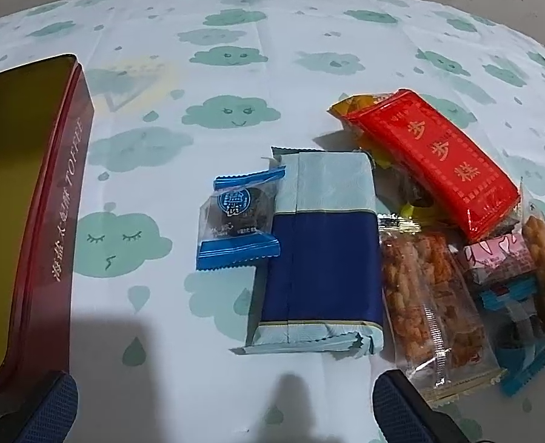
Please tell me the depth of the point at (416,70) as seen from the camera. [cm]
Looks like 34.1 cm.

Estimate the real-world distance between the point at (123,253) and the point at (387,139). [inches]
Just about 6.3 in.

